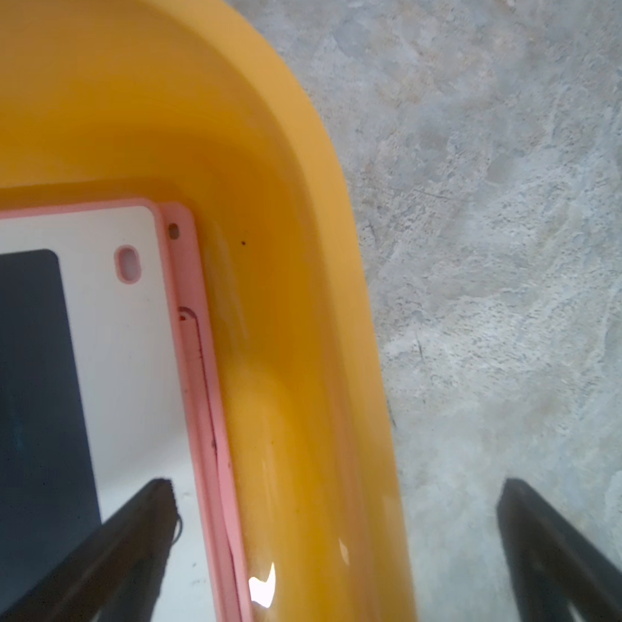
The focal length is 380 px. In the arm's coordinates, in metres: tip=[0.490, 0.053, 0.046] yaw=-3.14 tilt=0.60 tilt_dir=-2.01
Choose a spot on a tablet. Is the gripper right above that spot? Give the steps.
Tablet: at (11, 410)
Going straight down, the gripper lands at: (346, 501)
Offset right in the picture ≈ -0.087 m
Offset up in the picture ≈ 0.018 m
Picture right, in the arm's axes = (cos(yaw), sin(yaw)) = (cos(-3.14), sin(-3.14)) = (-1.000, -0.002)
Picture up, in the arm's axes = (-sin(yaw), cos(yaw)) = (0.002, -1.000)
Move = offset right · picture right + offset up · picture up = -0.087 · (-1.000, -0.002) + 0.018 · (0.002, -1.000) = (0.087, -0.018) m
Goal = tip + move = (0.490, 0.053) + (0.087, -0.018) = (0.577, 0.035) m
Distance to move = √(0.087² + (-0.018)²) = 0.089 m
Lined up (within 0.02 m)? 0.089 ≥ 0.02, so no
